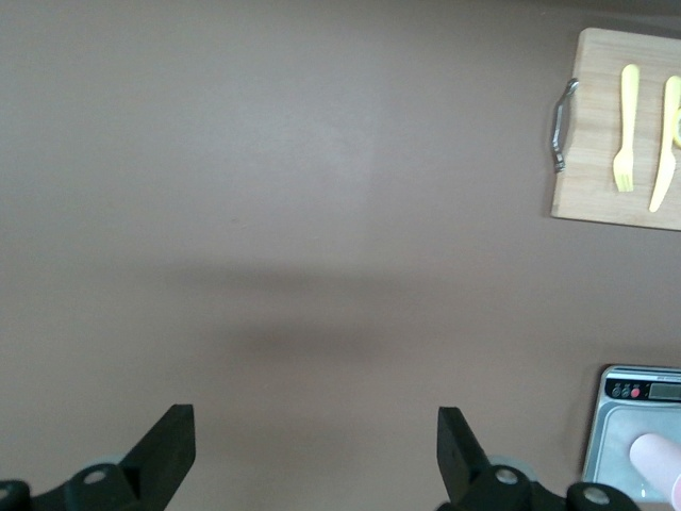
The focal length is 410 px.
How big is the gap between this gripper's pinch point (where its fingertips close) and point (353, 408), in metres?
0.435

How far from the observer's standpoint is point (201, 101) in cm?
49.7

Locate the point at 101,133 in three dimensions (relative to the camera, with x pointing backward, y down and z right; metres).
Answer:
(-0.492, -0.152, -0.291)

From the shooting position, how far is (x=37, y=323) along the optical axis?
518 mm

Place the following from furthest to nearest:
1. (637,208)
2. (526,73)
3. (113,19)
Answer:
(637,208)
(526,73)
(113,19)

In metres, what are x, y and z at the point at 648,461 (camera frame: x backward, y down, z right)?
(-0.555, 0.273, 0.413)

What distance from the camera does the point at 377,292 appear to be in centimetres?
55.2

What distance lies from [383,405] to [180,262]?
335mm

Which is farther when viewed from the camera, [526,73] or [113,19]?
[526,73]

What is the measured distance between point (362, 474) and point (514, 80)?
1.891 feet

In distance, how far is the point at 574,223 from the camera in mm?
563

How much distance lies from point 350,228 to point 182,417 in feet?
1.355

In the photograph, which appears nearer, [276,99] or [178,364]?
[276,99]

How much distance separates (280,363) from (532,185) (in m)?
0.414

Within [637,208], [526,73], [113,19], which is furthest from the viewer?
[637,208]

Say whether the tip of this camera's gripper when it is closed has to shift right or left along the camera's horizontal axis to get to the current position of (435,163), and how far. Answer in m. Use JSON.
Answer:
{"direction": "right", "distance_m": 0.129}

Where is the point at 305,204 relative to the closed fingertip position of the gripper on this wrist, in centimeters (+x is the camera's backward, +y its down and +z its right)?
(-36.2, -13.3, -3.8)

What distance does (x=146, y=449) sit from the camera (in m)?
0.118

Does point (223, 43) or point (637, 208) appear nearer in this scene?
point (223, 43)

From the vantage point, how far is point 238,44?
49.1cm

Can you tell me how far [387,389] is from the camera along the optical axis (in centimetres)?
57.4

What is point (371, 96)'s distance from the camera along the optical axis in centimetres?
51.4

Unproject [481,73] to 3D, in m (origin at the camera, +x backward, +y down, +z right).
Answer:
(-0.522, -0.237, 0.175)

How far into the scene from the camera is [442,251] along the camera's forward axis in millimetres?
552

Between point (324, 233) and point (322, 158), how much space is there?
0.313 ft

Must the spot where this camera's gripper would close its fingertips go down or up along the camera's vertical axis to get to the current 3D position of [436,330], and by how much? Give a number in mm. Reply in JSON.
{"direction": "down", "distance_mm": 35}

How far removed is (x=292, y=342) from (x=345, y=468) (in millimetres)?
205
